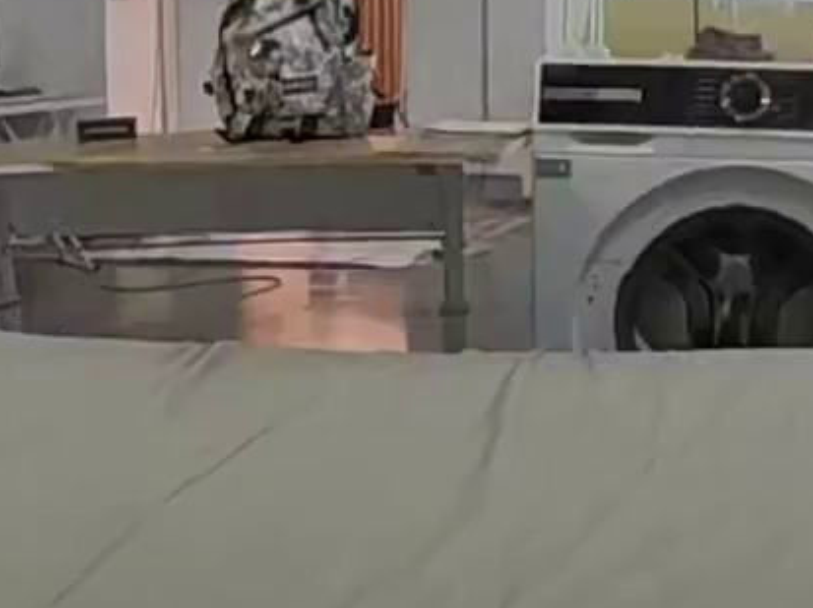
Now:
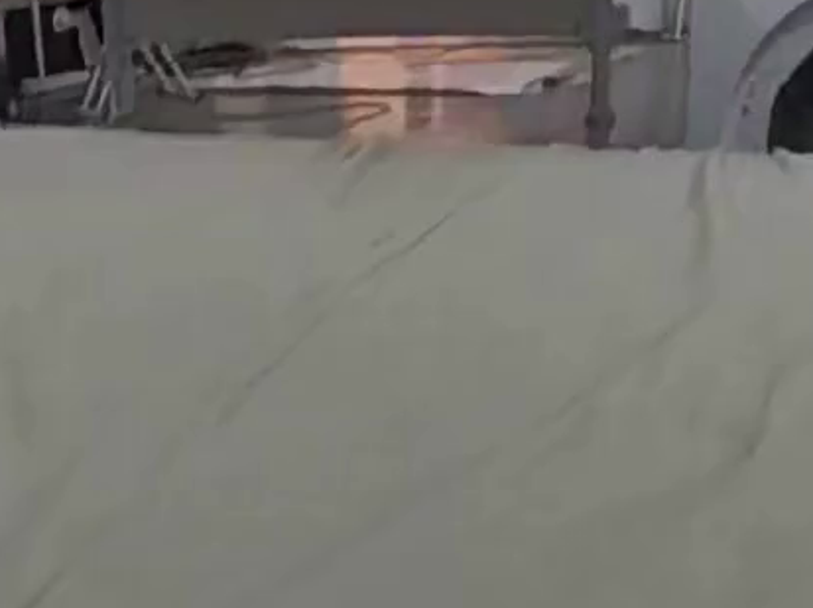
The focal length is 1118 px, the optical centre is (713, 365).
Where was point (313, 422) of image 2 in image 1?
out of view
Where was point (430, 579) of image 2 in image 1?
out of view
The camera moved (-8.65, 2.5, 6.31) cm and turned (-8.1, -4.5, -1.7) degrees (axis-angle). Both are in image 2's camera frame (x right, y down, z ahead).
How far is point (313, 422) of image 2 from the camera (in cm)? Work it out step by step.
Same point in image 1: out of view, so can't triangulate
Estimated depth ≈ 46.1 cm
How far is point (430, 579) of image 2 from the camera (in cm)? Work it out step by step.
Same point in image 1: out of view, so can't triangulate
Estimated depth ≈ 36.5 cm
